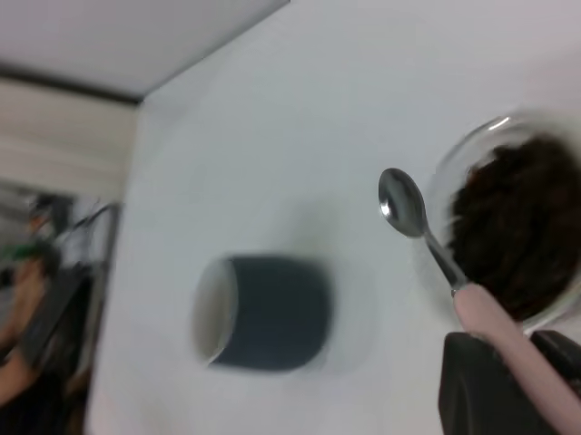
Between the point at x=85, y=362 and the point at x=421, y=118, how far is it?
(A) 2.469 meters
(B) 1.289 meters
B
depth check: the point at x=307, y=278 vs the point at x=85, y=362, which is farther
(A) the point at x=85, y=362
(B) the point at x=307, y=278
A
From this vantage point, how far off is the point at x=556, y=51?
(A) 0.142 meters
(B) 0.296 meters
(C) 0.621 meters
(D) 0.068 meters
B
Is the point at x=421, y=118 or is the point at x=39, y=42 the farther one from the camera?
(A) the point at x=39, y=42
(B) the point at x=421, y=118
A
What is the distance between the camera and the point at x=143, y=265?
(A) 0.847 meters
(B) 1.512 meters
A
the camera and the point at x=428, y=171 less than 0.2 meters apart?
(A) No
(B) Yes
A
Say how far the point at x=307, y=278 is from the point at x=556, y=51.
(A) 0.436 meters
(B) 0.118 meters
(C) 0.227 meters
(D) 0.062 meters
C
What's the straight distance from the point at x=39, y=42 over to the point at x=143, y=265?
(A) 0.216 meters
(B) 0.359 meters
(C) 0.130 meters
B
